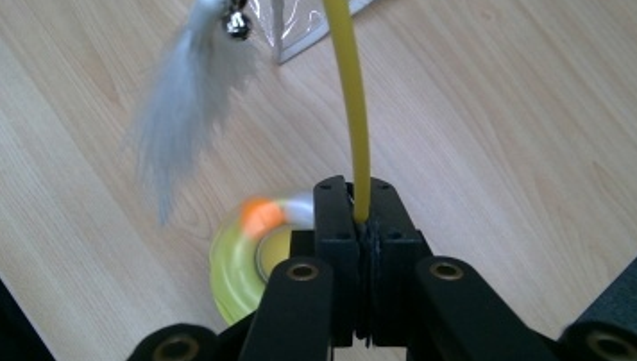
Which lies at the greater depth: the point at (65,159) or the point at (441,72)?
the point at (441,72)
Which lies at the greater depth: the point at (81,272) or the point at (467,235)?
the point at (467,235)
Estimate the real-world distance between the point at (467,235) and the point at (65,159).
roughly 29.6 cm
What's the depth to the point at (315,43)?
roughly 30.9 cm
For this image, determine the depth of the point at (127,177).
roughly 26.9 cm
Range to the point at (235,159)?
roughly 28.4 cm
